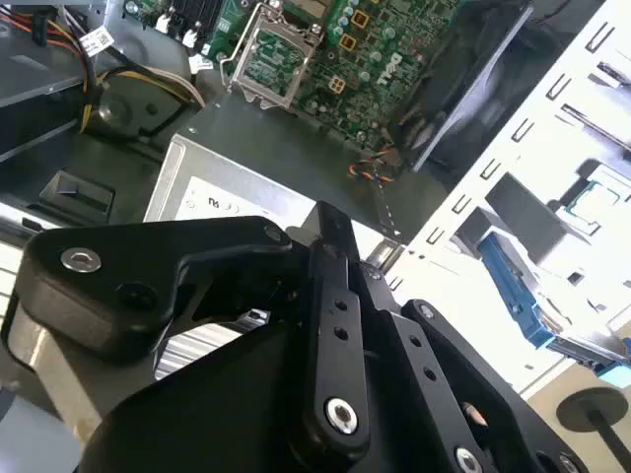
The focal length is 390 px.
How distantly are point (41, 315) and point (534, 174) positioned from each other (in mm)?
400

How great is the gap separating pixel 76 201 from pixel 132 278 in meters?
0.185

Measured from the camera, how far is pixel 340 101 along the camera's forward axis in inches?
12.93

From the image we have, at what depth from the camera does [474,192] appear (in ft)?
0.650

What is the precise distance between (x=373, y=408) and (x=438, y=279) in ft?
1.280

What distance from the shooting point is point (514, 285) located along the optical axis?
12.33 inches

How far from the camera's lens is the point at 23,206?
21.8 centimetres

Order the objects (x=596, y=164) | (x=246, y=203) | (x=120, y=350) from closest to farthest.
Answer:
(x=120, y=350) < (x=246, y=203) < (x=596, y=164)

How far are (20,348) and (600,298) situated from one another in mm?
553

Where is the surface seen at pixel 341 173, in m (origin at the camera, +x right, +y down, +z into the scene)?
(0.019, -0.045, 0.281)

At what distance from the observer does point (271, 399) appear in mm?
67

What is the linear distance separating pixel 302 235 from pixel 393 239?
11.0cm

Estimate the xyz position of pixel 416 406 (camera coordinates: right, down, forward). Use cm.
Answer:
(1.9, 3.2, 7.2)

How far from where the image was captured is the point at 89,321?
0.211 feet

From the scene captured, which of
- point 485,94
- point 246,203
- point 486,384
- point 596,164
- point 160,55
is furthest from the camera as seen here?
point 596,164

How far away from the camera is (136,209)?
291mm

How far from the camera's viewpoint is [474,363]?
0.315ft

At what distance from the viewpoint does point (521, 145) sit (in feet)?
0.608

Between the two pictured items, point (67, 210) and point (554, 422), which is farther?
point (554, 422)

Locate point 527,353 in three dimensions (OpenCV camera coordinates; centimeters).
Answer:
(27.8, 15.3, 50.4)

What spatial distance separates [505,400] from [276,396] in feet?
0.173

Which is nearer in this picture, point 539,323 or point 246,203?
point 246,203

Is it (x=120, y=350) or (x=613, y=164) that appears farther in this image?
(x=613, y=164)
